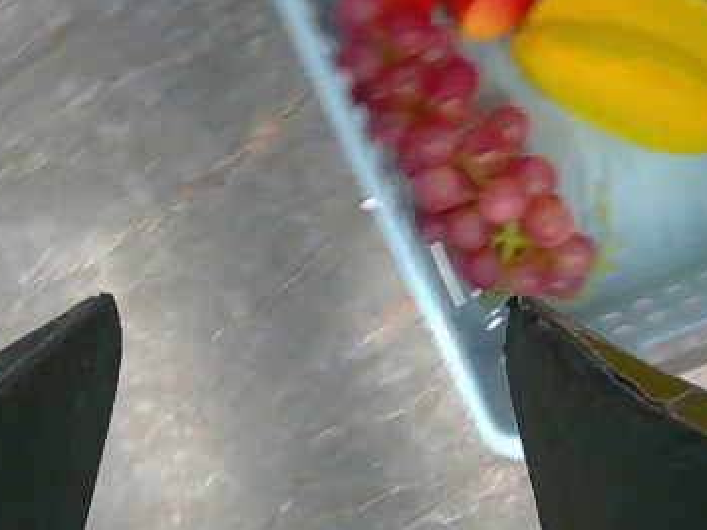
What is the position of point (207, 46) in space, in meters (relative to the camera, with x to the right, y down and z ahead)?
(-0.063, -0.095, 0.328)

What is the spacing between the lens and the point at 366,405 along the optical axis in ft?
1.194

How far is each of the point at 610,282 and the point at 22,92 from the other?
272mm

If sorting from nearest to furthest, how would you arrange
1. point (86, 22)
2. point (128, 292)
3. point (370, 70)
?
point (370, 70)
point (86, 22)
point (128, 292)

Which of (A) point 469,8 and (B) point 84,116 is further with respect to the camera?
(B) point 84,116

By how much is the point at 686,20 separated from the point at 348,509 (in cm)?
25.7

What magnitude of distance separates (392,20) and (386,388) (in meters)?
0.167

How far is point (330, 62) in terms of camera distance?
0.251m

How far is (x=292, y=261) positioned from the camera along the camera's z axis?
349mm

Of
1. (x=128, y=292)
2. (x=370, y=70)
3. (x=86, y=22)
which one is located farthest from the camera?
(x=128, y=292)

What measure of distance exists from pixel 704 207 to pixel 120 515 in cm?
30.3

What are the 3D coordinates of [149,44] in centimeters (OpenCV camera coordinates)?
(-8.8, -9.6, 32.8)

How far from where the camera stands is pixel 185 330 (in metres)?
0.356

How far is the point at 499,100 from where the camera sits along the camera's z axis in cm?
32.4

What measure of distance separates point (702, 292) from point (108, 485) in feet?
0.918

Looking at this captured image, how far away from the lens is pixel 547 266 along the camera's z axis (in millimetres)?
311

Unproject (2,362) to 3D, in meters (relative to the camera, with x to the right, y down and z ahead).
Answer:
(-0.049, 0.014, 0.107)

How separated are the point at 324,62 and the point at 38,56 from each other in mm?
153

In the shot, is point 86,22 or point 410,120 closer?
point 410,120

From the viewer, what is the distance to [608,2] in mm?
280

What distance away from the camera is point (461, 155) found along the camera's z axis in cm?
29.6

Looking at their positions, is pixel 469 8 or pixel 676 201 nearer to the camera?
pixel 469 8

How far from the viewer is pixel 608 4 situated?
0.280 m
